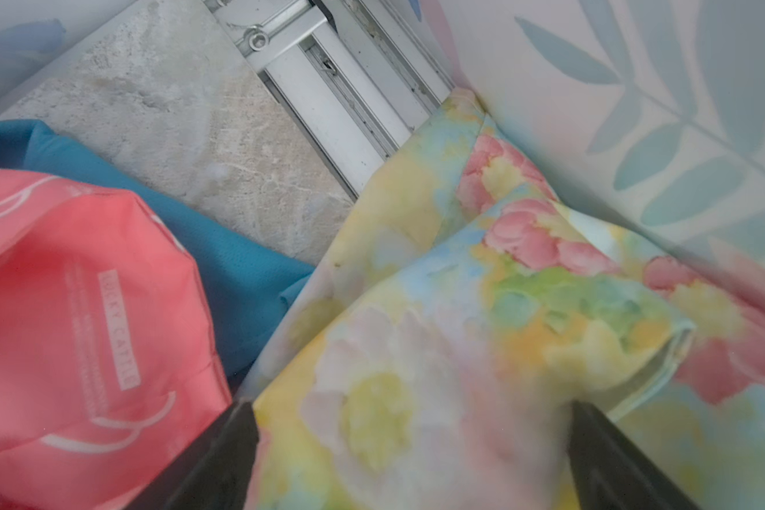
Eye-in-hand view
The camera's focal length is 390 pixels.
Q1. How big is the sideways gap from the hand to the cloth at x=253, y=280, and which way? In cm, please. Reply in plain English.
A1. The lateral move that lines the hand up with the cloth at x=253, y=280 is 6.2 centimeters left.

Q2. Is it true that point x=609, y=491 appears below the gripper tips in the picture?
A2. Yes.

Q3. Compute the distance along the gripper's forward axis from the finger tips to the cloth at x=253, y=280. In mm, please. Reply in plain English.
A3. The forward offset of the cloth at x=253, y=280 from the gripper's fingertips along the gripper's pointing direction is 65 millimeters.

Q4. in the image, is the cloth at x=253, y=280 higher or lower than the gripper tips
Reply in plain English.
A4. The cloth at x=253, y=280 is higher in the image.

